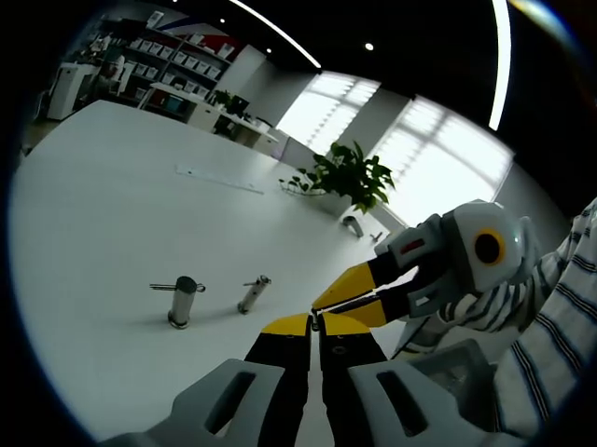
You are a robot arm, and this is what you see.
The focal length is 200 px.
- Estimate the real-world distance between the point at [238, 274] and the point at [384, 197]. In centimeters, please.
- 75.1 cm.
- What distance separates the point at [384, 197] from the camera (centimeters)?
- 84.8 cm.
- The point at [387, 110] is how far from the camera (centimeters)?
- 245.8 cm.
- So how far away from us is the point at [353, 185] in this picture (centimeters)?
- 86.4 cm.
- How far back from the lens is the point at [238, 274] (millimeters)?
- 279 mm.
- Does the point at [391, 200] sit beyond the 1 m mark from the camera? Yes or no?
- Yes.
